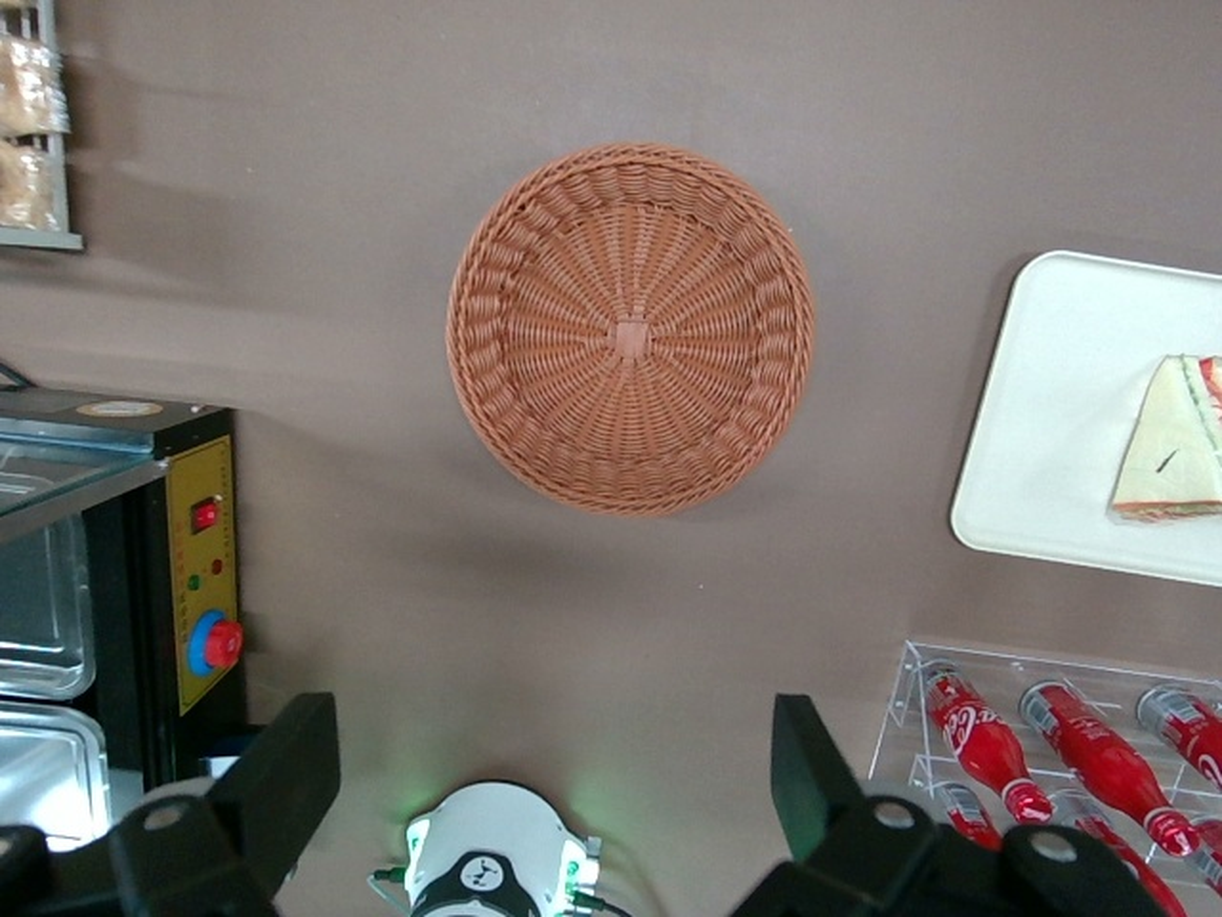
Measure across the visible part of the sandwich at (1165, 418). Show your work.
True size ~ 14.2 cm
Opposite edges: (1165, 358), (1165, 518)
Size in pixels = 518 - 358 = 160 px
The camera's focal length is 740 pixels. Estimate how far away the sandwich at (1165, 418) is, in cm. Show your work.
Distance = focal length * true size / size in pixels = 740 * 14.2 / 160 = 65.7 cm
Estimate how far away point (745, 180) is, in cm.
61.2
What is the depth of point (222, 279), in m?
0.646
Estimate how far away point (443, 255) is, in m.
0.634
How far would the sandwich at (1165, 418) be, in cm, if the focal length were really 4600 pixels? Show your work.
Distance = focal length * true size / size in pixels = 4600 * 14.2 / 160 = 408.2 cm
